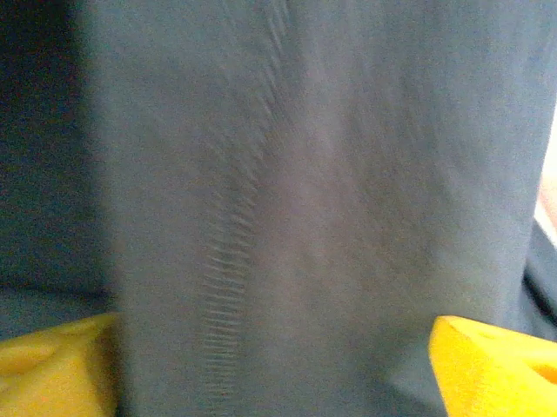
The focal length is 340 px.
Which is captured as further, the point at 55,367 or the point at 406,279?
the point at 406,279

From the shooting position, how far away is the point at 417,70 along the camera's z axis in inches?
3.16

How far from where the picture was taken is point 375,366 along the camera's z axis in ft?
0.33

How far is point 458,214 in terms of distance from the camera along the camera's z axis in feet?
0.32

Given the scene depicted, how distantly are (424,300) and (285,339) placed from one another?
43 mm

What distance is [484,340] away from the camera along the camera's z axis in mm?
75

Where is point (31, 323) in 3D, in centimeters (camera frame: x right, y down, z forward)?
(-8.3, 3.9, 11.4)

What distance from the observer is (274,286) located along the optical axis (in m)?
0.08

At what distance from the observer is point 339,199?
8.1 cm

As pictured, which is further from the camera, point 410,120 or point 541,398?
point 410,120

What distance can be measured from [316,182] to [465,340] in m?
0.05

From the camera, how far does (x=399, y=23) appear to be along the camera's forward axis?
7.5 cm

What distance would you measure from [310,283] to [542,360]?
51 millimetres

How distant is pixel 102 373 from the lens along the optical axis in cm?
7.8

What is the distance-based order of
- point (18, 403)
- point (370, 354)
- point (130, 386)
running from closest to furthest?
point (18, 403) < point (130, 386) < point (370, 354)

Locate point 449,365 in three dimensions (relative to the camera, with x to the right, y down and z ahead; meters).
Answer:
(0.042, 0.038, 0.083)

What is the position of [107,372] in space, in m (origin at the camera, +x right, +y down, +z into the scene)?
(-0.040, 0.039, 0.080)

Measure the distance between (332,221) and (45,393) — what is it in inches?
2.59

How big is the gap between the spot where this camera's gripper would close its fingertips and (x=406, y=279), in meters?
0.04

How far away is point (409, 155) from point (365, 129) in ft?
0.05

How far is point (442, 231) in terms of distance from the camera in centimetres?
9.7

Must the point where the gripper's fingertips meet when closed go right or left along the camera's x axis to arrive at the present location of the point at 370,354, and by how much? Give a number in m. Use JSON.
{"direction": "right", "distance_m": 0.025}

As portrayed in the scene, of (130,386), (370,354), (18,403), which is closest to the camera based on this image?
(18,403)

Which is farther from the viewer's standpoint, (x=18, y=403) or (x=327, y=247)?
(x=327, y=247)

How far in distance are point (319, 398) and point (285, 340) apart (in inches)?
0.98

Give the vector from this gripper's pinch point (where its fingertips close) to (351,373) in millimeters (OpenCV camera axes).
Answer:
(20, 14, 3)
